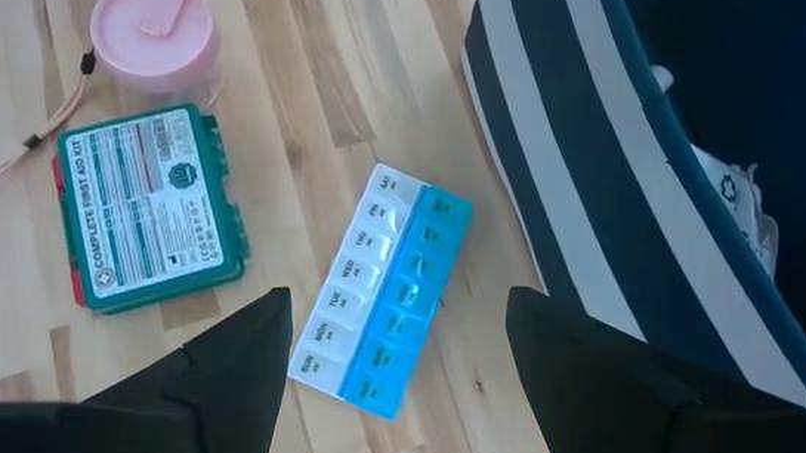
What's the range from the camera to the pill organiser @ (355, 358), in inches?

14.6 in

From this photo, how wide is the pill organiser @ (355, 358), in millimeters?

92 mm

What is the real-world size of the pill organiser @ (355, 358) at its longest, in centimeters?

18.5 cm

